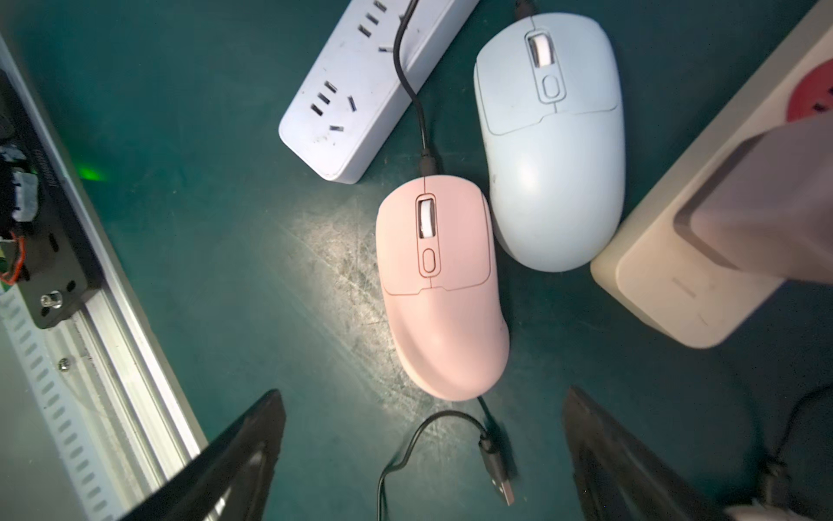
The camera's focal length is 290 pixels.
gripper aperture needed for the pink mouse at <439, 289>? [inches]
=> Around 2.1 inches
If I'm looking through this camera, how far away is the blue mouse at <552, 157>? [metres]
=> Around 0.122 metres
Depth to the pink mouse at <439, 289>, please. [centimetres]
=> Around 12.8 centimetres
